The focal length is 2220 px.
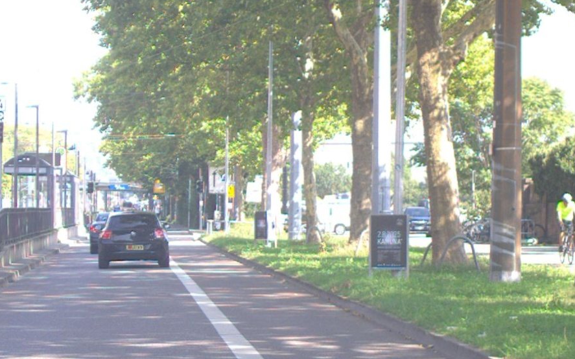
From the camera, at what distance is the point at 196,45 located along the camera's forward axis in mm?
73722

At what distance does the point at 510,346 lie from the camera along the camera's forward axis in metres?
20.2

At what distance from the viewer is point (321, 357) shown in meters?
21.5

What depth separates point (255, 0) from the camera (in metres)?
56.2

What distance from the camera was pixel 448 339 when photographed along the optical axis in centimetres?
2296

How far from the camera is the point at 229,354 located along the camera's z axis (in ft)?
73.1

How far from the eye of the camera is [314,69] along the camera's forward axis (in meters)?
71.6
